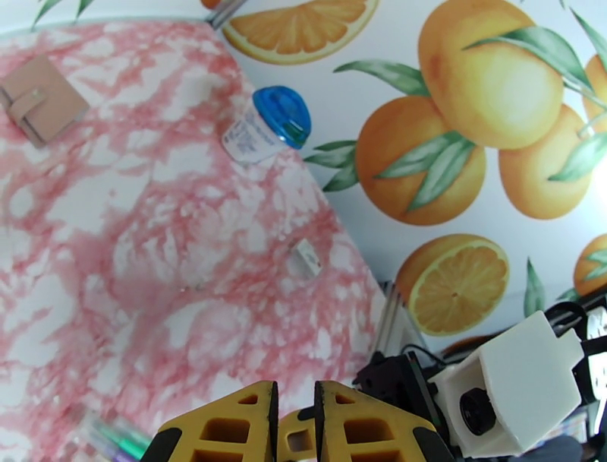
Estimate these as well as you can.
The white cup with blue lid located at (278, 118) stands 0.115 metres high.
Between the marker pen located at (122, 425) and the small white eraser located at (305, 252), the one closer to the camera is the marker pen.
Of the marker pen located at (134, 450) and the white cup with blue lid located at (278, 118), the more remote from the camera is the white cup with blue lid.
